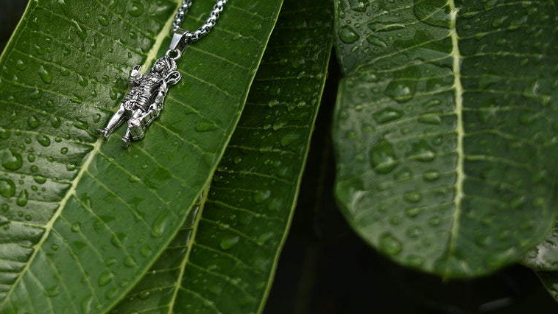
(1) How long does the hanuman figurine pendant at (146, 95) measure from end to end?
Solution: A ruler laid along the hanuman figurine pendant at (146, 95) would read about 0.044 meters.
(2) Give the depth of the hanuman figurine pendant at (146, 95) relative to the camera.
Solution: In this image, the depth of the hanuman figurine pendant at (146, 95) is roughly 0.299 meters.
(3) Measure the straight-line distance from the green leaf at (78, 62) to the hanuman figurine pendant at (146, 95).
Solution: The segment joining the green leaf at (78, 62) and the hanuman figurine pendant at (146, 95) has a length of 0.028 meters.
